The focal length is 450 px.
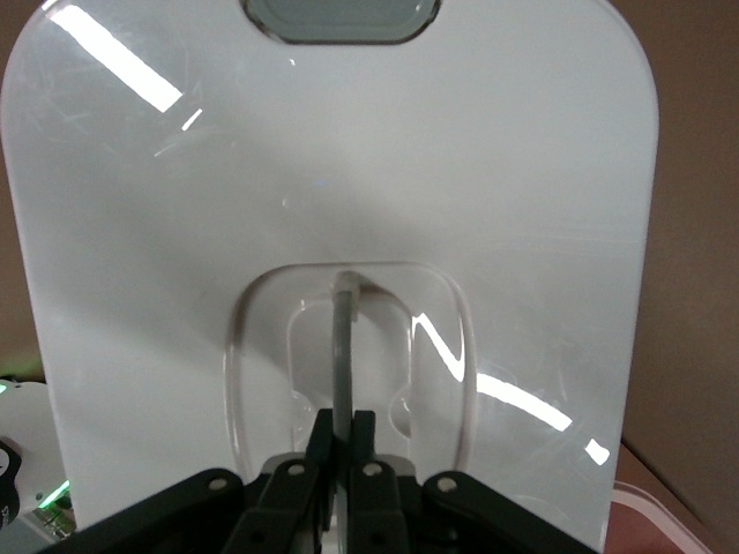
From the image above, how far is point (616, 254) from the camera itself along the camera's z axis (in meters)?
0.164

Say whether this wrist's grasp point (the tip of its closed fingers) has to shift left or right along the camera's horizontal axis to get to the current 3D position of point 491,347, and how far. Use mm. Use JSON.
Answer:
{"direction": "right", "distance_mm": 55}

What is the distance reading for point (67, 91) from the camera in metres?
0.147

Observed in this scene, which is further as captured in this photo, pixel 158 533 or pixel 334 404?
pixel 334 404

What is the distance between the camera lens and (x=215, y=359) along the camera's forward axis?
174 millimetres

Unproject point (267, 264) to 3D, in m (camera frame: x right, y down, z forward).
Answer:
(-0.039, -0.006, 0.164)

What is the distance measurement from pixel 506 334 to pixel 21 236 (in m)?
0.182

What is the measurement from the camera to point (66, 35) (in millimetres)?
143

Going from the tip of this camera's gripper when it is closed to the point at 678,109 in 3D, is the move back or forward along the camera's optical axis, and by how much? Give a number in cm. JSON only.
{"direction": "forward", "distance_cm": 19.0}

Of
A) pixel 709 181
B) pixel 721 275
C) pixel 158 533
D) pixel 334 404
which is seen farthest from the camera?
pixel 721 275

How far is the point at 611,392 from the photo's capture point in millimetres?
178

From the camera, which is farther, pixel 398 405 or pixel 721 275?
pixel 721 275

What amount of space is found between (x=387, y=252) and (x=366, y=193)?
0.023 m

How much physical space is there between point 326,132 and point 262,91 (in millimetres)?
24

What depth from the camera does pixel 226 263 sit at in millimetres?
164

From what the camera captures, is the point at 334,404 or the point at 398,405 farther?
the point at 398,405

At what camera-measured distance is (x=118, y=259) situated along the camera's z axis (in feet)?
0.532

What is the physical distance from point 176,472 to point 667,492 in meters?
0.510

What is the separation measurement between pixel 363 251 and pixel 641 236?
0.102 metres

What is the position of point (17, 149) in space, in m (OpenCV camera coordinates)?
(-0.121, -0.045, 0.152)

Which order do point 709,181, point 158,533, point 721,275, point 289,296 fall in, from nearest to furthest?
point 158,533 → point 289,296 → point 709,181 → point 721,275

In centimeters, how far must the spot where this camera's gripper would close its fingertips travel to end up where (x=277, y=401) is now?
3.4

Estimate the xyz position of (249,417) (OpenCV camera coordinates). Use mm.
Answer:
(-50, 55, 181)

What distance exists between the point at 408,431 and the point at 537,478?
0.059 meters

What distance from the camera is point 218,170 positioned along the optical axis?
0.507 ft

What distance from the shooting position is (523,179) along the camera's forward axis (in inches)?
6.19

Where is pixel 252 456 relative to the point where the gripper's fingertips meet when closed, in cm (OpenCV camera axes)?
(-4.0, 1.0, 2.1)
